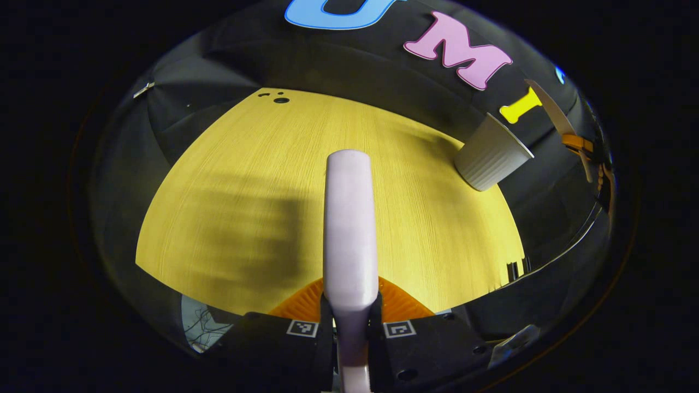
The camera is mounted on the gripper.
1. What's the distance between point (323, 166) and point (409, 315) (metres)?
0.279 m.
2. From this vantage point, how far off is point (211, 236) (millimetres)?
175 mm.
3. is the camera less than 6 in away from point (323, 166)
No.
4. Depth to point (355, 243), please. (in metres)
0.107 m.
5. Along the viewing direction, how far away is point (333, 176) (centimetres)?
12.9 cm.
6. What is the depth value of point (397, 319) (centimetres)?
7.3 cm.
